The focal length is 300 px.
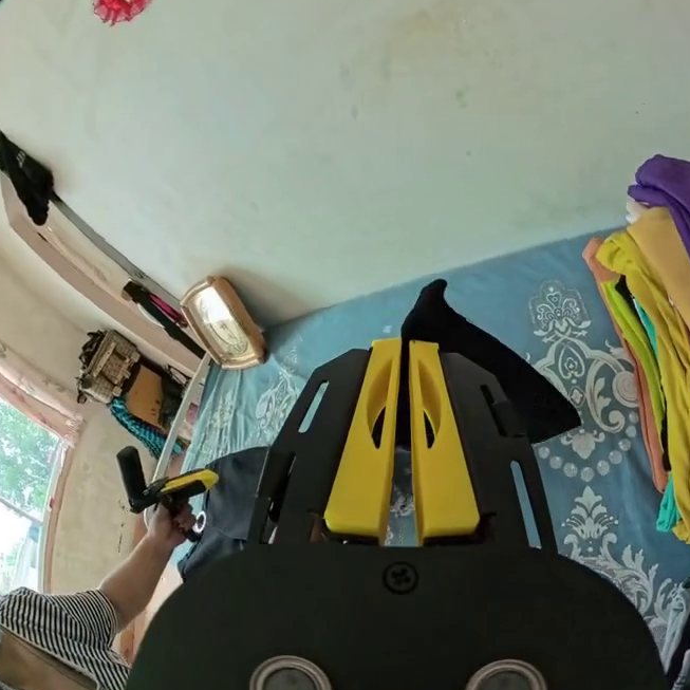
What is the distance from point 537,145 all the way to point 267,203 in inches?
27.10

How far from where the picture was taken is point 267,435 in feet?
3.175

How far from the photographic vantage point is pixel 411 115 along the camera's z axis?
476mm

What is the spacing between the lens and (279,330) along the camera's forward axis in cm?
127.5

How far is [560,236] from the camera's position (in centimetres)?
56.0

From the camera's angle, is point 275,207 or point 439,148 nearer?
point 439,148

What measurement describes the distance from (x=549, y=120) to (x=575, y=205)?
0.684ft

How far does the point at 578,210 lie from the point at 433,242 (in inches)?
14.58

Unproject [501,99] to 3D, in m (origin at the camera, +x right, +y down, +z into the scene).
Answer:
(0.260, -0.456, 0.383)

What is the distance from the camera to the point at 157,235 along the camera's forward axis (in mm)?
1047

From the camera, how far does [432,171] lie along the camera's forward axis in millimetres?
566

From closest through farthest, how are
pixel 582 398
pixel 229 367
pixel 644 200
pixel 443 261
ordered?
pixel 644 200 → pixel 582 398 → pixel 443 261 → pixel 229 367

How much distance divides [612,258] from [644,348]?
0.485 feet

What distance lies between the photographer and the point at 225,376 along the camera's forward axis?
1.451 meters

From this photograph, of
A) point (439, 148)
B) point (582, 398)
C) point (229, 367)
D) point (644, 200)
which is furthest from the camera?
point (229, 367)

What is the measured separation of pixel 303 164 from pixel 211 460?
113.9cm

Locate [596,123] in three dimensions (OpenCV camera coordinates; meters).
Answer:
(0.443, -0.431, 0.327)

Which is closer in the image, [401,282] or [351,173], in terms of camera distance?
[351,173]

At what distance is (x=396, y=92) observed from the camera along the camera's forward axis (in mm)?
445

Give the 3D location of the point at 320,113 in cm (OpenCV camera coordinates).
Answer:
(-7.3, -48.7, 52.8)

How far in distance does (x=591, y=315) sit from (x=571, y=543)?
420 millimetres

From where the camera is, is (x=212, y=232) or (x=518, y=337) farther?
(x=212, y=232)

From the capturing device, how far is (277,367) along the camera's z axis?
1.136 metres
